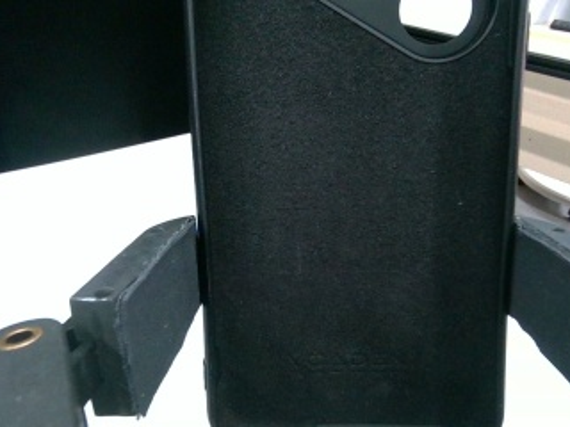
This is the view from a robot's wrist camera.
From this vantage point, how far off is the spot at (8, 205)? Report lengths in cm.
About 36.4 centimeters from the camera.
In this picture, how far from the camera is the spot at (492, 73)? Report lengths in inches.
The camera is 3.1 inches from the spot at (492, 73).
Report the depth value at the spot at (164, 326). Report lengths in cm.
Roughly 7.9 centimeters.
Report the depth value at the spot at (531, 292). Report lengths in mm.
Roughly 79 millimeters from the viewpoint.
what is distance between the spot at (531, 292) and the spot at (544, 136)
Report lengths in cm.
It comes to 143.0 centimeters.
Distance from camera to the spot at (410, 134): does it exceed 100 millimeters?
no
